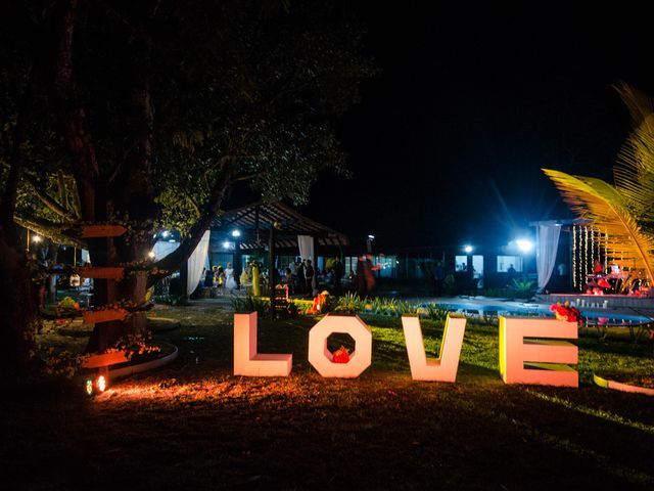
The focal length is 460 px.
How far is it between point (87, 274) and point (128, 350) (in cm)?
133

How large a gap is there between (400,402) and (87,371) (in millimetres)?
4733

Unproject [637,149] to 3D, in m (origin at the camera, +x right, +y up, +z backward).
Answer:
(4.37, 1.34, -6.41)

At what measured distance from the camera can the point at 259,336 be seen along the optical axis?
10.8m

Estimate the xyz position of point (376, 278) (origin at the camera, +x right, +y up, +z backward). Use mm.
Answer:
(3145, -2107, -28875)

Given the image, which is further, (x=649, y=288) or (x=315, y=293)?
(x=315, y=293)

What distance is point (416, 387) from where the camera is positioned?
249 inches

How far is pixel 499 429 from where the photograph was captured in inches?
186

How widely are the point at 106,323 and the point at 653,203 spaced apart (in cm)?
794

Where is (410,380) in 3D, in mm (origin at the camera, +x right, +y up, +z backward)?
(1227, -1979, -6703)

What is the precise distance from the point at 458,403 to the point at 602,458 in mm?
1756

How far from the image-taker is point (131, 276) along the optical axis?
7906 mm

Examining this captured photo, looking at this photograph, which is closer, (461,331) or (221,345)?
(461,331)

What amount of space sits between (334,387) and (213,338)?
5108mm

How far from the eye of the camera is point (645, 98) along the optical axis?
6242mm

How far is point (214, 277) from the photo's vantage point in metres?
23.7

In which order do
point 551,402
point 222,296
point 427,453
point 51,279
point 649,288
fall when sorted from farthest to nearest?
1. point 222,296
2. point 51,279
3. point 649,288
4. point 551,402
5. point 427,453

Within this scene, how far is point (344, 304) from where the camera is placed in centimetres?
1519

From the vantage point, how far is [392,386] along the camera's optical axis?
6363 millimetres

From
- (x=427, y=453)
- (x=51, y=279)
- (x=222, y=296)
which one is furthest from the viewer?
(x=222, y=296)

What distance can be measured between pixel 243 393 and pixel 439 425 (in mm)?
2590

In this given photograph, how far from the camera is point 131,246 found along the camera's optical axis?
796cm

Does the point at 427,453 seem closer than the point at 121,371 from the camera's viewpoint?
Yes
